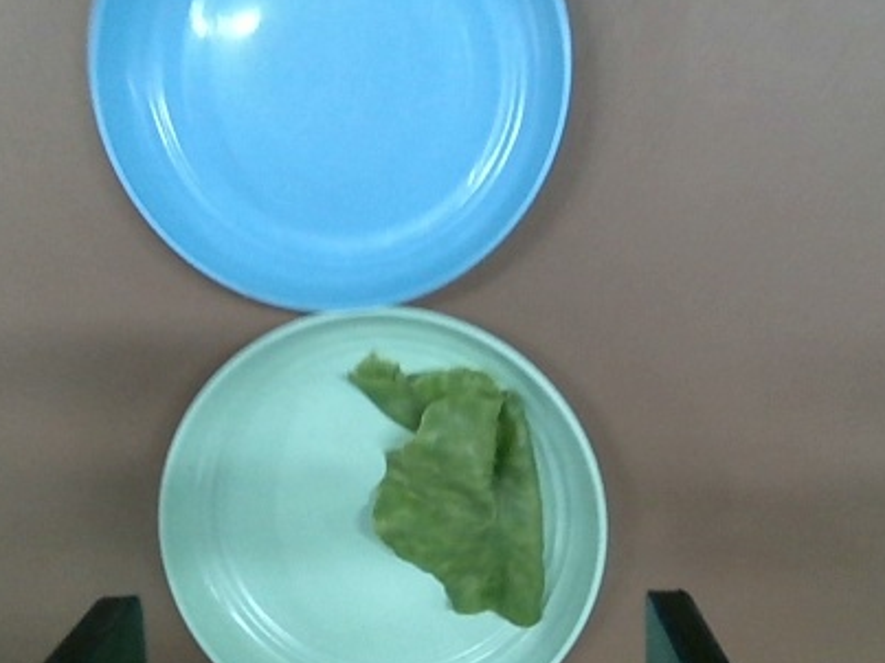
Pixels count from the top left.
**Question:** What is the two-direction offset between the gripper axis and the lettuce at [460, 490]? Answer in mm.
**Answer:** 16 millimeters right; 56 millimeters down.

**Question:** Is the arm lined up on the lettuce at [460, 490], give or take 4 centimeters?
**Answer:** No.

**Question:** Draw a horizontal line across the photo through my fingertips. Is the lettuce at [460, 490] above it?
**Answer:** Yes.

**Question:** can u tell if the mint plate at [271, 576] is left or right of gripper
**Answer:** Left.

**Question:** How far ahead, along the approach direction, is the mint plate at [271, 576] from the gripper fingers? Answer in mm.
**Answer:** 236 millimeters.

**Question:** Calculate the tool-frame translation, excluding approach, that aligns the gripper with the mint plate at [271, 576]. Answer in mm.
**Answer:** 75 millimeters left; 105 millimeters down.

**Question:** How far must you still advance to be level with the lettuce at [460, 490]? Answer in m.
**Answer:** 0.219 meters.

